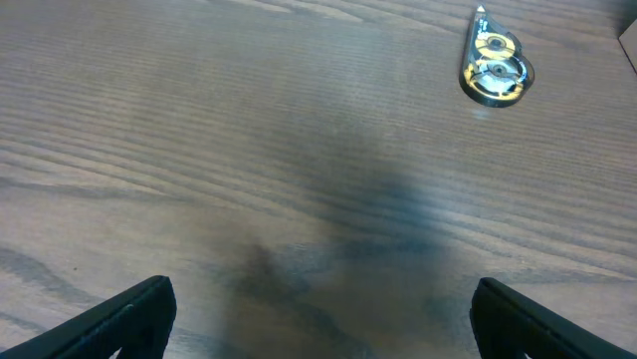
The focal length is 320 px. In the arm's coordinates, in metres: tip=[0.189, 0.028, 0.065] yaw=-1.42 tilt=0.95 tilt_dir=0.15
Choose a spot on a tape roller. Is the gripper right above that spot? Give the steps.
Tape roller: pixel (496, 71)
Going straight down, the gripper lands at: (318, 319)
Offset right in the image ≈ 0.122 m
Offset up in the image ≈ 0.159 m
Image right, in the arm's axes = (cos(yaw), sin(yaw)) = (cos(-1.42), sin(-1.42)) = (0.150, -0.989)
Image up, in the arm's axes = (-sin(yaw), cos(yaw)) = (0.989, 0.150)
Move = offset right * image right + offset up * image up = 0.122 * (0.150, -0.989) + 0.159 * (0.989, 0.150) = (0.176, -0.097) m
New position = tip + move = (0.189, 0.028) + (0.176, -0.097) = (0.365, -0.069) m
Length of the move = sqrt(0.176^2 + (-0.097)^2) = 0.201 m
Lined up (within 0.02 m)? 0.201 >= 0.02, so no
